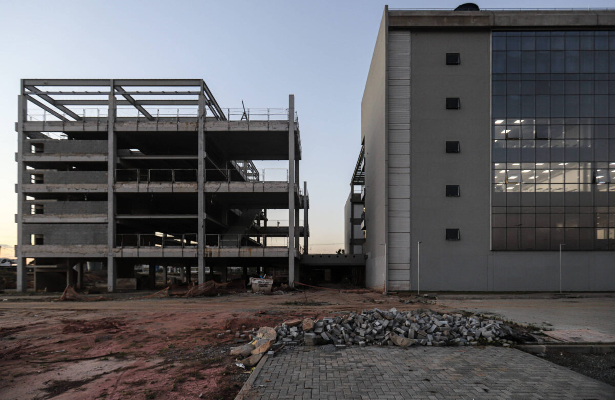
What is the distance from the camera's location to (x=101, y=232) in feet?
104

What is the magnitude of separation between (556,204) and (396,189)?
39.7 ft

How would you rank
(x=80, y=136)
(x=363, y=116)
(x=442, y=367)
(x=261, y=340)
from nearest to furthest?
(x=442, y=367)
(x=261, y=340)
(x=80, y=136)
(x=363, y=116)

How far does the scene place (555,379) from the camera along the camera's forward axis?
7.31m

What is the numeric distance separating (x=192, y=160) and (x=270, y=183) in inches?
380

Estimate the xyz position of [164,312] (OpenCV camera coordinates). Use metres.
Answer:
(-6.93, 5.42, 17.80)

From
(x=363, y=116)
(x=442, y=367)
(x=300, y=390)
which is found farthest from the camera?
(x=363, y=116)

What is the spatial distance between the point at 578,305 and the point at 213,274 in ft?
148

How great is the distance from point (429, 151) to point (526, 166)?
7385 millimetres

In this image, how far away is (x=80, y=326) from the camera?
13.7 metres

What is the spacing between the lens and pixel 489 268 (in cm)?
2802

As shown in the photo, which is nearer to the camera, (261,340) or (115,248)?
(261,340)

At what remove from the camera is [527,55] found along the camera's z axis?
29.2 m

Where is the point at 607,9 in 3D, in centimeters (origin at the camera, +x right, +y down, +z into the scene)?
(2387, -1517, 2931)

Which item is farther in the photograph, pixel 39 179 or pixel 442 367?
pixel 39 179

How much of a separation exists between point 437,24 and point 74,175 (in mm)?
33114

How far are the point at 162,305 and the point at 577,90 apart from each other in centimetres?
3381

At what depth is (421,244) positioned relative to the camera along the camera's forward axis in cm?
2867

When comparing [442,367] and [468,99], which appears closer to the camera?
[442,367]

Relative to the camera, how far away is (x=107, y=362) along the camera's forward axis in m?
9.12

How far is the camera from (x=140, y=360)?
9.25m

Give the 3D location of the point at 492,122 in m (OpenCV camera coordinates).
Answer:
(14.55, -6.12, 28.98)

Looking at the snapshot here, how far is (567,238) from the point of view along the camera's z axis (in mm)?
28078
